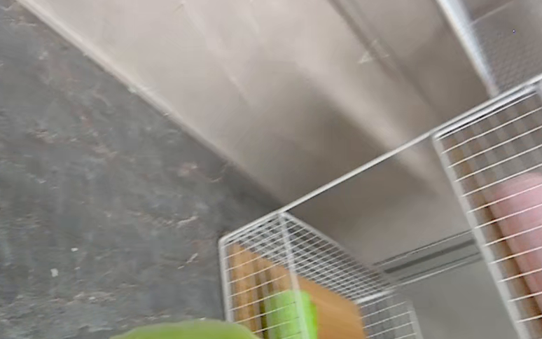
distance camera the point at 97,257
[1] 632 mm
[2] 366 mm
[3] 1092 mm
[2]
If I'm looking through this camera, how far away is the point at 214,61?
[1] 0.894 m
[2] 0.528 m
[2]
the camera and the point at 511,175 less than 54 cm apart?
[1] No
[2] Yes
[2]
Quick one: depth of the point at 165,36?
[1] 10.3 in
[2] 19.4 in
[2]
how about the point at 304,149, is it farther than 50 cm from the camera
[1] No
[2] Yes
[2]
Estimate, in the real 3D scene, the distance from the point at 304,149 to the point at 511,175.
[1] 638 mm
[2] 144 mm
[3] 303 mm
[3]
